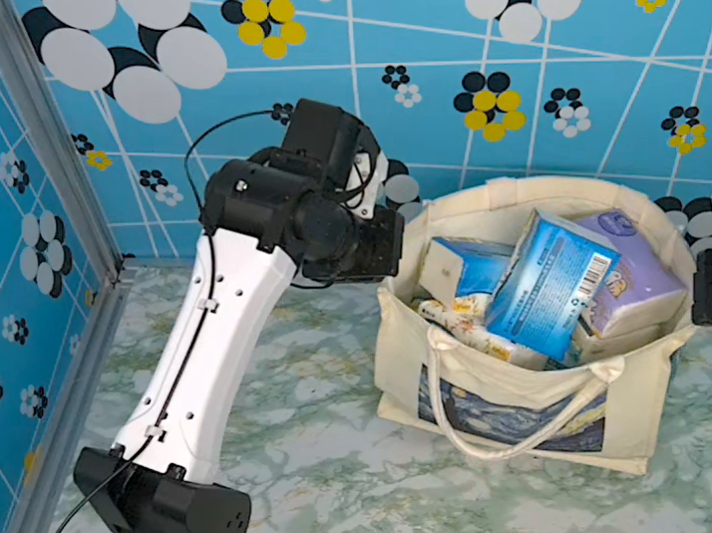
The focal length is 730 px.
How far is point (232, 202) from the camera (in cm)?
54.3
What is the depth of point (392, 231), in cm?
69.5
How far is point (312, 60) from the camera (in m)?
0.995
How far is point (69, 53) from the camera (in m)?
0.975
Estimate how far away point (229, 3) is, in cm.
93.1
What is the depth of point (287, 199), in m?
0.535
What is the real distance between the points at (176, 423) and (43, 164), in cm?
73.3
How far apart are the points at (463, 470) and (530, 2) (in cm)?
61.6
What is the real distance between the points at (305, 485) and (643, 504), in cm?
44.4
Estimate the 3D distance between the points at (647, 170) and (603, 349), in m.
0.418
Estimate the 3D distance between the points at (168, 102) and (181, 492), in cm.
72.6
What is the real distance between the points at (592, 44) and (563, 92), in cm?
7.9
